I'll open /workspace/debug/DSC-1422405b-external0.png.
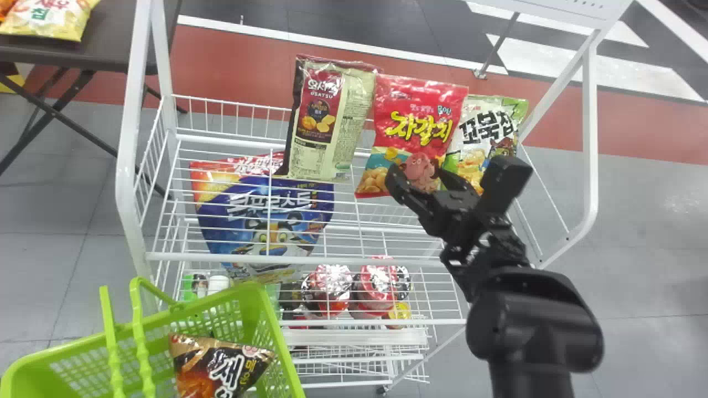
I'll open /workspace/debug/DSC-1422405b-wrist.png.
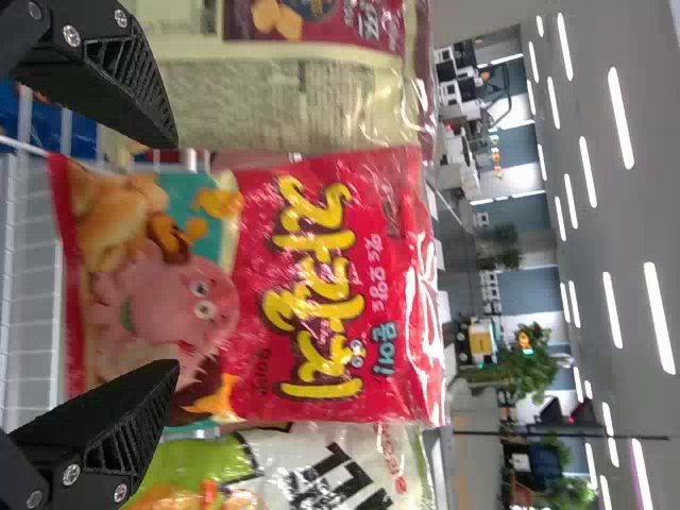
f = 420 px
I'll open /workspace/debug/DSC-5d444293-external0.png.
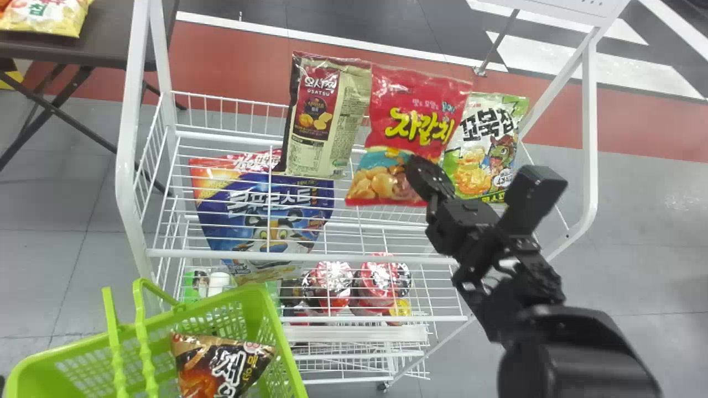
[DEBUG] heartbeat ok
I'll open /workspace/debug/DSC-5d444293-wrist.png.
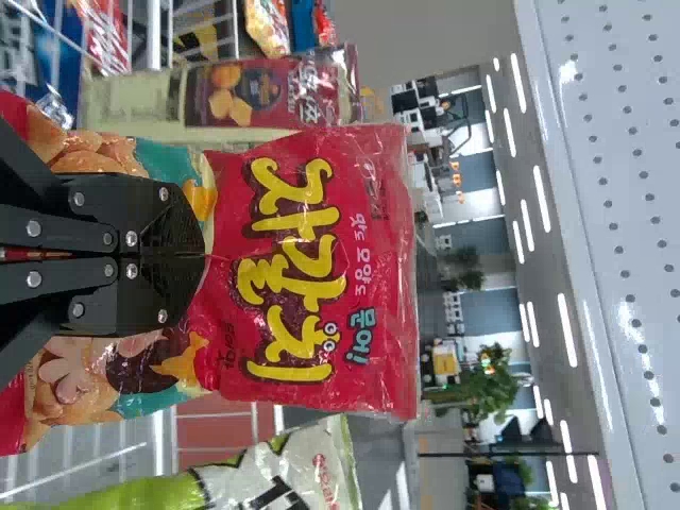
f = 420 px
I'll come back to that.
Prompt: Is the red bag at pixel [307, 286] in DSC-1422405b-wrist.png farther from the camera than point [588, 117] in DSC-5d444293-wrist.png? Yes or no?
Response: No

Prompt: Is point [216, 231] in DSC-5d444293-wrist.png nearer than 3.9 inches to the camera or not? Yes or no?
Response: No

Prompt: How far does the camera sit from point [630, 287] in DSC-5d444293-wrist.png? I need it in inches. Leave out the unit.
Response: 10.0

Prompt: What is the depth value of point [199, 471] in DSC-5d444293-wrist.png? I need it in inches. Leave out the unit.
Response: 10.8

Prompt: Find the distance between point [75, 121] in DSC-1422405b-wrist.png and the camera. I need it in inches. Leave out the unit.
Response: 12.3

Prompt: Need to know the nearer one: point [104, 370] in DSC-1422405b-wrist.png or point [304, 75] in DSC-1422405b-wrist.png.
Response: point [104, 370] in DSC-1422405b-wrist.png

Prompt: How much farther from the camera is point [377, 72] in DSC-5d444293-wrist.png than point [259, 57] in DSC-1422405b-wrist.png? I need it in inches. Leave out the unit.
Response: 79.0

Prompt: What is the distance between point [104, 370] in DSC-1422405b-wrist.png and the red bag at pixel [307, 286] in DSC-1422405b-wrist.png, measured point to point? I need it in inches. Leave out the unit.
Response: 4.5

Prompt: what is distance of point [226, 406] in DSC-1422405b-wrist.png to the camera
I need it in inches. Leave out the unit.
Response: 8.8

